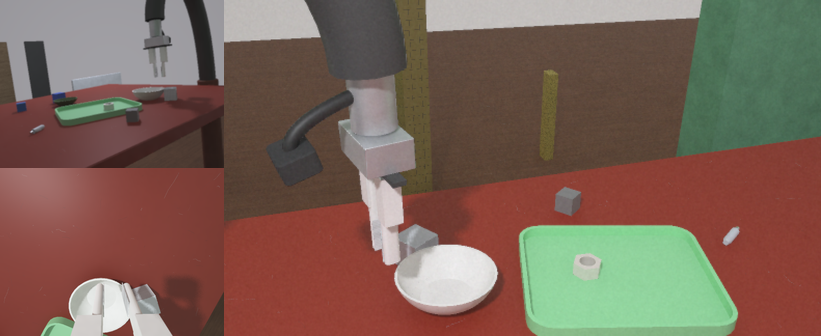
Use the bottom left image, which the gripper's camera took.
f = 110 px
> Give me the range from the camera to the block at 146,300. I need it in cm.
18.6 centimeters from the camera.
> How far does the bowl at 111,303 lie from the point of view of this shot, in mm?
About 225 millimeters from the camera.
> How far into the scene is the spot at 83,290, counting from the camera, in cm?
The spot at 83,290 sits about 20.5 centimeters away.
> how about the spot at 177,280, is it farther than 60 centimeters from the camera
No.
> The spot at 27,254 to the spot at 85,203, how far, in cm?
It's about 14.6 centimeters.
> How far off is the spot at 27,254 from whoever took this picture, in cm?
That's 19.4 centimeters.
